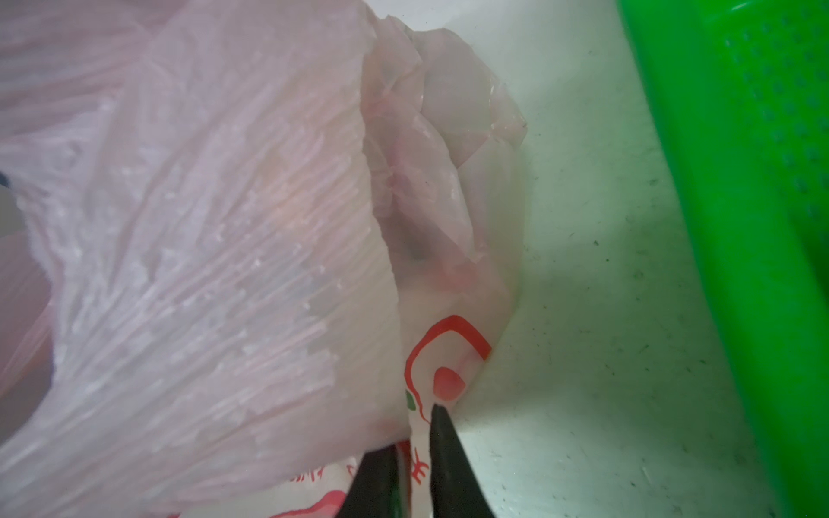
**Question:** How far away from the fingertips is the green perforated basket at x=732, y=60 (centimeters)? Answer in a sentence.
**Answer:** I estimate 21.8 cm.

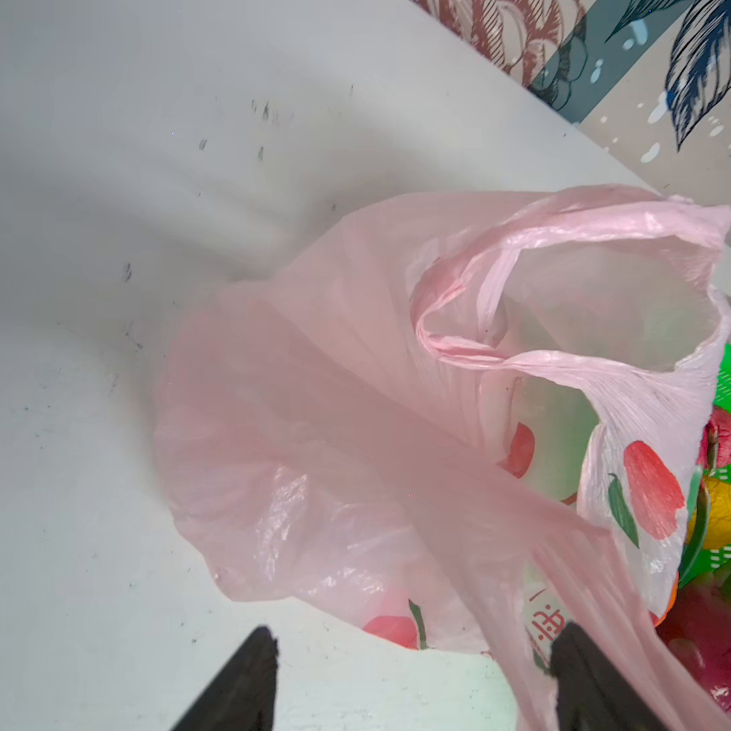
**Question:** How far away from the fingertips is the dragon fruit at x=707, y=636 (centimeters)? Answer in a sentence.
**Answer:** I estimate 38.0 cm.

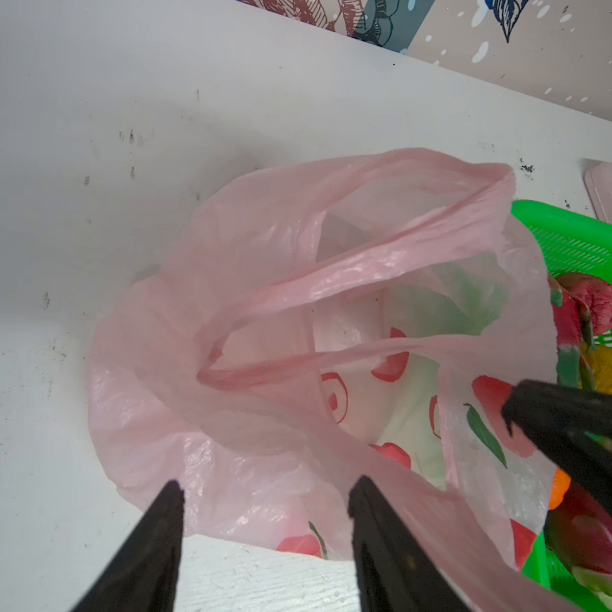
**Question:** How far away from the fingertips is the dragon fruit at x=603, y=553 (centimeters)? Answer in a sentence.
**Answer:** I estimate 35.5 cm.

